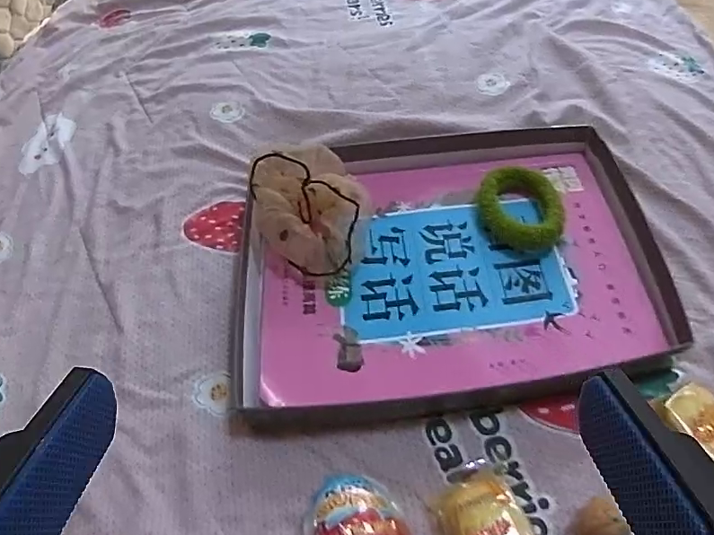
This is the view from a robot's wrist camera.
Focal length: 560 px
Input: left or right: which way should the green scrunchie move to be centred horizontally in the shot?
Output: left
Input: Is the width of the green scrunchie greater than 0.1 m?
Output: no
